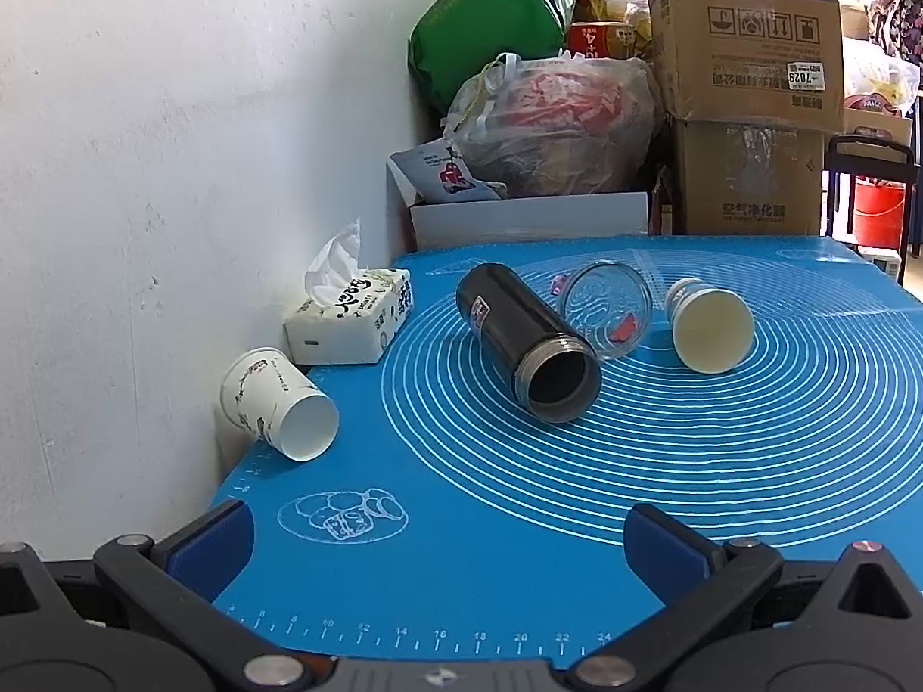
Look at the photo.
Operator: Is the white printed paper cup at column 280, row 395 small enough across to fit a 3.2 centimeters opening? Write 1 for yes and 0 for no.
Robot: 0
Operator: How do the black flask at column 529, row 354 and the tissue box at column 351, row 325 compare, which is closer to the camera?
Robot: the black flask
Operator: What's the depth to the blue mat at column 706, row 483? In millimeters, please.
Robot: 300 millimeters
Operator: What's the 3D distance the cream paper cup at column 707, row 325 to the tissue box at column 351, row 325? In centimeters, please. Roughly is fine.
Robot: 29 centimeters
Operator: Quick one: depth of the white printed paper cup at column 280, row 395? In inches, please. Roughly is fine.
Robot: 14 inches
